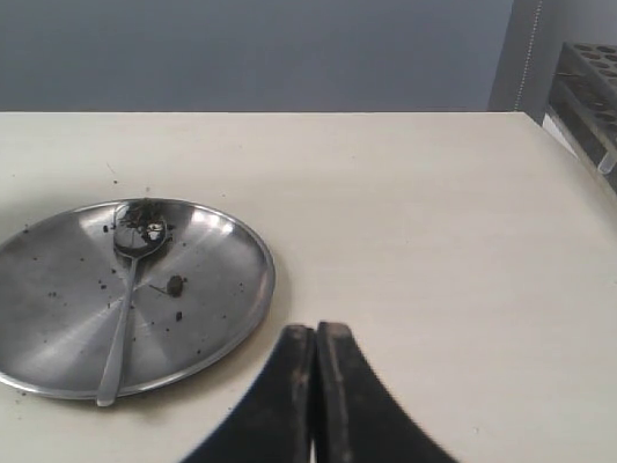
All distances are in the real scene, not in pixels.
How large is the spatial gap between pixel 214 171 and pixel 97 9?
0.394 metres

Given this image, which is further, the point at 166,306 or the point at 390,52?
the point at 390,52

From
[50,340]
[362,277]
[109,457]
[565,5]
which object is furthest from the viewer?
[565,5]

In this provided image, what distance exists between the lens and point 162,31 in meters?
0.815

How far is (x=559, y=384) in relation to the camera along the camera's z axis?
0.355m

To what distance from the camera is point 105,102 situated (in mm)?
860

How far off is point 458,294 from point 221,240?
0.605ft

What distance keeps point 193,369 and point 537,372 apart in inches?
8.39

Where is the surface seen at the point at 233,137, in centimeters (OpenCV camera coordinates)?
(-8.2, -10.3, 62.0)

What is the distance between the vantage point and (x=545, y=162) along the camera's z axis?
0.595 metres

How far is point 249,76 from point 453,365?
623 millimetres

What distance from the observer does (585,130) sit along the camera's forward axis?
0.580m

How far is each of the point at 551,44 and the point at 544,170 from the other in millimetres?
394

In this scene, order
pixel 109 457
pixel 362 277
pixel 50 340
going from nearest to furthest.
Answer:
pixel 109 457 < pixel 50 340 < pixel 362 277

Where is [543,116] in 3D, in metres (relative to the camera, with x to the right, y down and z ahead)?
(0.307, -0.150, 0.739)

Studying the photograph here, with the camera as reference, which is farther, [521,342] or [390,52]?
[390,52]

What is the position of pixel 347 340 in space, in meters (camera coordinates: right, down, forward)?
(0.007, 0.020, 0.107)

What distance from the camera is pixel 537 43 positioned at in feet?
2.960

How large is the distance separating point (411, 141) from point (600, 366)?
325 mm

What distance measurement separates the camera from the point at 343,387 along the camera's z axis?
0.294 feet

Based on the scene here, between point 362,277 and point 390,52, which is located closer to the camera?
point 362,277

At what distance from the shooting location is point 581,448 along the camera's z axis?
1.048 ft

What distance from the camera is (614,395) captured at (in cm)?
35.1
